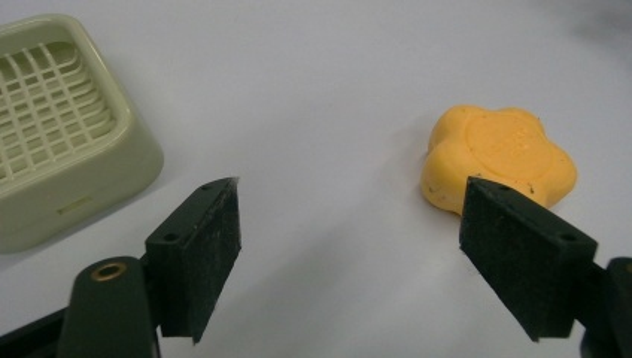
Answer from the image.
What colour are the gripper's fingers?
Black.
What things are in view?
A flower-shaped object, a slatted dish, gripper fingers.
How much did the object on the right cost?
Can't tell from the photo.
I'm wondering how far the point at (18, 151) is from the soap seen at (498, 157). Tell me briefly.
Close to 22.1 cm.
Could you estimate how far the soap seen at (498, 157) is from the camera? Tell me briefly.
13.7 cm or so.
